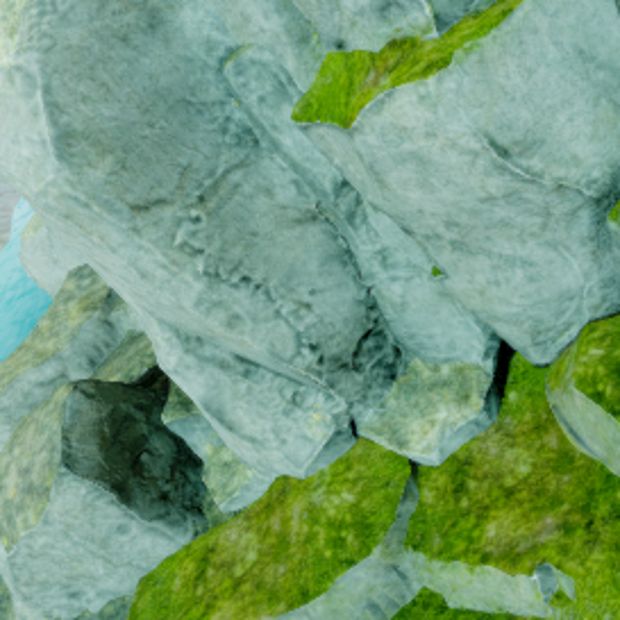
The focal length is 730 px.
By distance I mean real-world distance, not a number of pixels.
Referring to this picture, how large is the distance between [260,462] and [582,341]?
11.7 ft

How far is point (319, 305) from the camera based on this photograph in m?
7.13

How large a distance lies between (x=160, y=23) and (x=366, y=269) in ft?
9.20

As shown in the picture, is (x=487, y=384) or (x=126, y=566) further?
(x=126, y=566)

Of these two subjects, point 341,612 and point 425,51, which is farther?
point 341,612

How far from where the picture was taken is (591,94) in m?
4.73

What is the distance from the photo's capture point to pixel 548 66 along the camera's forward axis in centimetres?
462

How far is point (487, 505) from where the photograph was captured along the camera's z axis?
21.3 feet

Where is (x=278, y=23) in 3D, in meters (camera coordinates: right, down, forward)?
(-0.22, -2.33, 5.94)

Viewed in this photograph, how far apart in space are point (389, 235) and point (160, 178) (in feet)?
6.81

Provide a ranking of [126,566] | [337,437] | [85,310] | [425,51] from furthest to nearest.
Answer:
[85,310] → [126,566] → [337,437] → [425,51]

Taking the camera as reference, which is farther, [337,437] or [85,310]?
[85,310]

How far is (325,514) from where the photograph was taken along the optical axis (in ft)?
23.8

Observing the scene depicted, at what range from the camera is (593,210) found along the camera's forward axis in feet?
16.8

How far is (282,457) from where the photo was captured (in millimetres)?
7633

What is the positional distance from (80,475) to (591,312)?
549cm

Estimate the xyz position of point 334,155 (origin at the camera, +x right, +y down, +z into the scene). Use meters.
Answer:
(0.24, -1.28, 6.02)

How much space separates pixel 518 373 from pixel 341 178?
2.77 meters

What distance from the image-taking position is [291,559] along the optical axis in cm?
724

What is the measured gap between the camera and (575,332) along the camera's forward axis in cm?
645

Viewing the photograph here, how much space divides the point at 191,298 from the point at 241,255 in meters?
0.57

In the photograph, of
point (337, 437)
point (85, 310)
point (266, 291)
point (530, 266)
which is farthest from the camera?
point (85, 310)

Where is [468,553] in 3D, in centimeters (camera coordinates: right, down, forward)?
(143, 213, 635)
